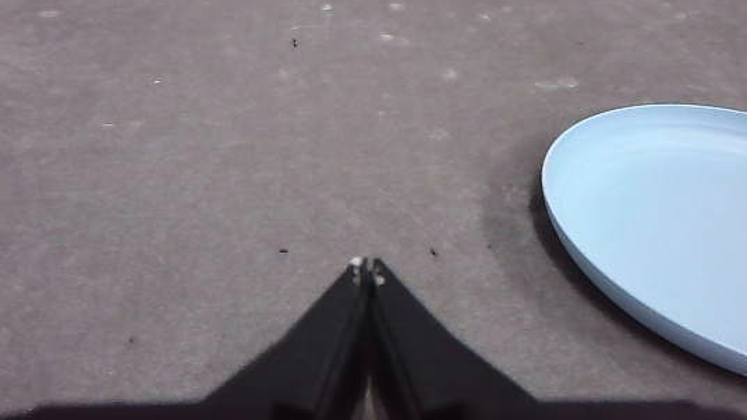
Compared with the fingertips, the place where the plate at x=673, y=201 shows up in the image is higher.
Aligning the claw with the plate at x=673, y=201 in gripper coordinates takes 16.5 centimeters to the right and 7.3 centimeters down.
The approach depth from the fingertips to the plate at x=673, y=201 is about 19.7 centimeters.
